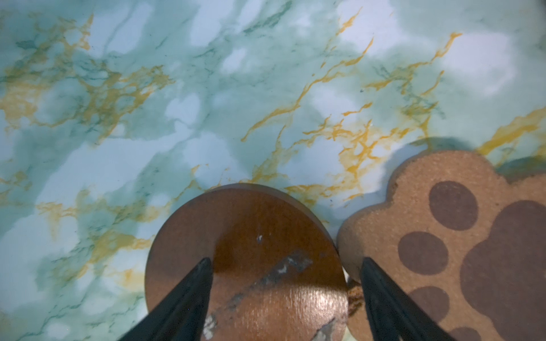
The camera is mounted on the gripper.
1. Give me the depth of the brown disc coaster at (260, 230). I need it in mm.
97 millimetres
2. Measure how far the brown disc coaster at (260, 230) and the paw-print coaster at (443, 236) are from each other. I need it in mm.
90 millimetres
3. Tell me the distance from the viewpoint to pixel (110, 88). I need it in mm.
110 millimetres
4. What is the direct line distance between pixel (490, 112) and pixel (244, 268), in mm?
142 millimetres
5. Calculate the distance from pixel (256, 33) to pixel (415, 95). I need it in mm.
86 millimetres
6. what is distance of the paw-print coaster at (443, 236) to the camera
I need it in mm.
94 millimetres
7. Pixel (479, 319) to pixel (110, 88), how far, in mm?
228 millimetres
